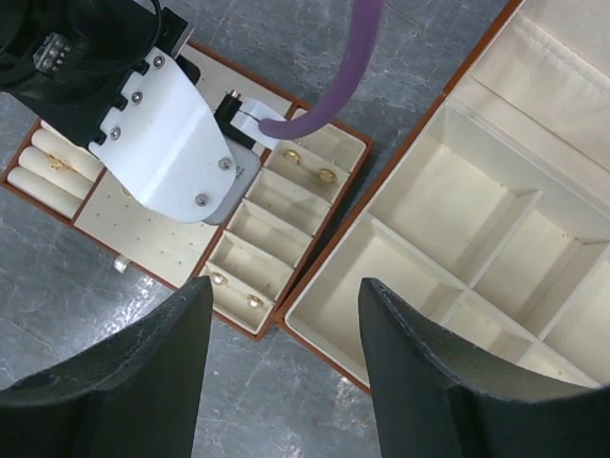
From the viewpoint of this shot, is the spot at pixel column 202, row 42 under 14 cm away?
No
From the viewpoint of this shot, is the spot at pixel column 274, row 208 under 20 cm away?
No
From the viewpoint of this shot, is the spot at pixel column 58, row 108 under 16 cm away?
No
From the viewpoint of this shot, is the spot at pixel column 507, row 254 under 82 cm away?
Yes
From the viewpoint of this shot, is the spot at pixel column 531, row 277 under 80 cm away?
Yes
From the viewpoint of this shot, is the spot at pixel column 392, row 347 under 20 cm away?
Yes
